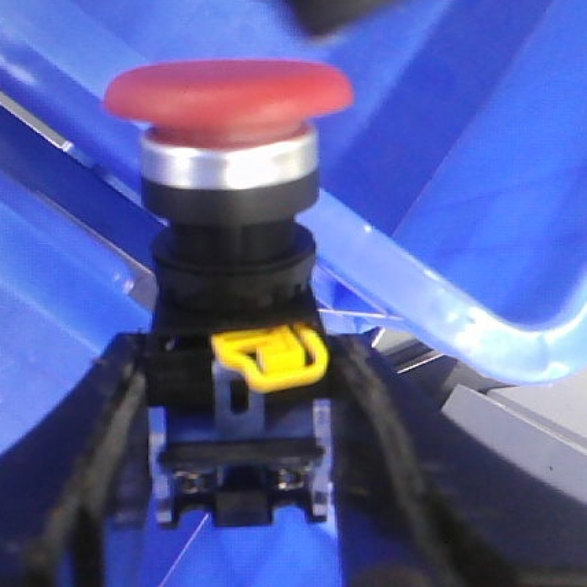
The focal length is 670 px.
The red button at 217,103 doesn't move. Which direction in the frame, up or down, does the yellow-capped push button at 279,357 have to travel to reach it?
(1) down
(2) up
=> (2) up
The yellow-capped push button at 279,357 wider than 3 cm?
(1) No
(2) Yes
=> (1) No
